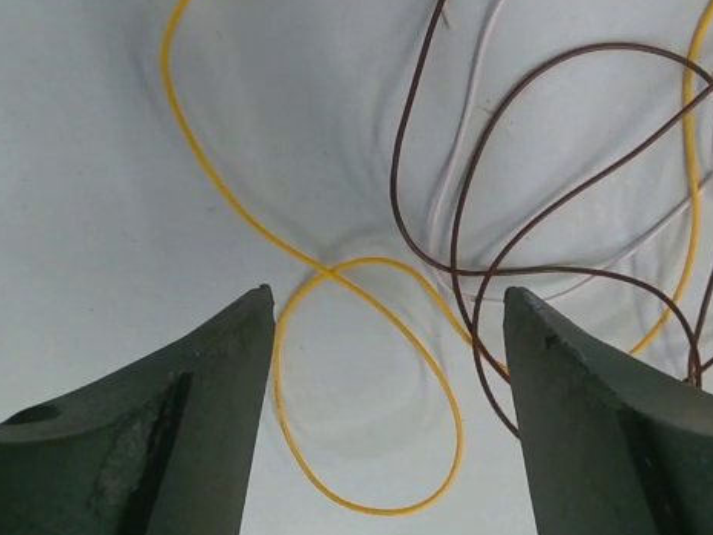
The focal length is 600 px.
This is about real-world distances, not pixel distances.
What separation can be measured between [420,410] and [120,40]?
5.92 inches

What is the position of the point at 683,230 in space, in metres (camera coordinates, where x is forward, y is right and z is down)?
(0.190, 0.108, -0.012)

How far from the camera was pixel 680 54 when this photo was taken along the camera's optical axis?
16.9 cm

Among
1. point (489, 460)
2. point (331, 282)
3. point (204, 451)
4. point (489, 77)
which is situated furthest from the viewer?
point (489, 460)

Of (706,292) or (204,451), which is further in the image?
(706,292)

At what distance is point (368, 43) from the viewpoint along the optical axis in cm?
16.6

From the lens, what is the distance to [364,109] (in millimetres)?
173

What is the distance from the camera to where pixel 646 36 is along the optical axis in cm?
16.7

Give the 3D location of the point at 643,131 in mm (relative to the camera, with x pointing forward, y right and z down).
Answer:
(177, 88, -42)

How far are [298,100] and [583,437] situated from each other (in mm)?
122

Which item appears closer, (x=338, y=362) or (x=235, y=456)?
(x=235, y=456)

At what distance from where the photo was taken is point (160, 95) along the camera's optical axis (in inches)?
6.71

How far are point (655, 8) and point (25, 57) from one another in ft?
0.586

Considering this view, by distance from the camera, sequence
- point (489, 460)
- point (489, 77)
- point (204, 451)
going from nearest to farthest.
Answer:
point (204, 451) → point (489, 77) → point (489, 460)

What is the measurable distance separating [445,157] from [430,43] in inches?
1.32

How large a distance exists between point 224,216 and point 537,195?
97 mm

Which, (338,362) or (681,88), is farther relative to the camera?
(338,362)

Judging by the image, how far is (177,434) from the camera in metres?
0.087

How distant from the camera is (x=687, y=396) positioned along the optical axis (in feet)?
0.265

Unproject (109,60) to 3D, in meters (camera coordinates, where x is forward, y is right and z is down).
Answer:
(0.167, -0.068, -0.058)

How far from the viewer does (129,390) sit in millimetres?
89

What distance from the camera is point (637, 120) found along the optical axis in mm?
176

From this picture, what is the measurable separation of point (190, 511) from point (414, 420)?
13.1 cm
